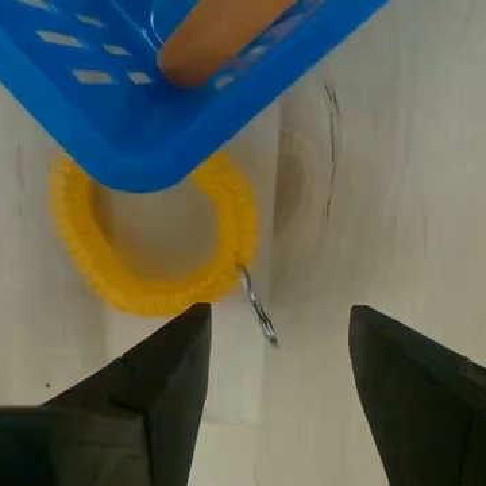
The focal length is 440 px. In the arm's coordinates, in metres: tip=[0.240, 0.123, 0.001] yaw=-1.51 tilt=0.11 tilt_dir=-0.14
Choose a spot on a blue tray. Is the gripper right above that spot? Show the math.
Blue tray: at (66, 49)
Spot straight below the gripper: (284, 298)
Error right in the picture ≈ -0.039 m
Error up in the picture ≈ 0.057 m
Picture right, in the arm's axes = (cos(yaw), sin(yaw)) = (cos(-1.51), sin(-1.51)) = (0.061, -0.998)
Picture up, in the arm's axes = (-sin(yaw), cos(yaw)) = (0.998, 0.061)
Move = error right × picture right + error up × picture up = -0.039 × (0.061, -0.998) + 0.057 × (0.998, 0.061) = (0.055, 0.042) m
Goal = tip + move = (0.240, 0.123) + (0.055, 0.042) = (0.295, 0.165) m
Distance to move = √(0.055² + 0.042²) = 0.069 m
Lined up (within 0.02 m)? 0.069 ≥ 0.02, so no
